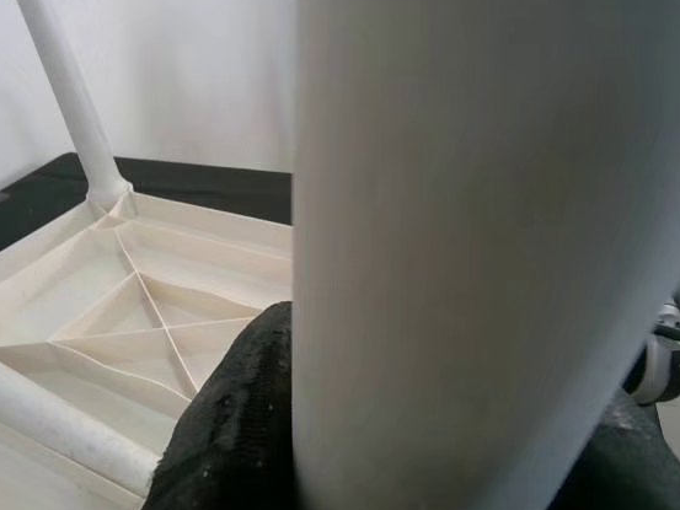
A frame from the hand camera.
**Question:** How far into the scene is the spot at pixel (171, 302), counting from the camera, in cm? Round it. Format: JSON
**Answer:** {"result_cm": 43}

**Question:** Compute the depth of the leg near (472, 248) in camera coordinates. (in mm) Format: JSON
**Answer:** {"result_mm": 57}

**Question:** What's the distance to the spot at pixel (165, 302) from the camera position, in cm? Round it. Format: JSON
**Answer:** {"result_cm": 43}

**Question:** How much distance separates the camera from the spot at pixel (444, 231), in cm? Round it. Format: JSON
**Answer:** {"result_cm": 6}

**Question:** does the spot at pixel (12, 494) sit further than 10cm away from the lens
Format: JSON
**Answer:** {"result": true}

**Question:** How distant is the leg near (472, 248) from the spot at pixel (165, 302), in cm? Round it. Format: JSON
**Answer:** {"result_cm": 41}

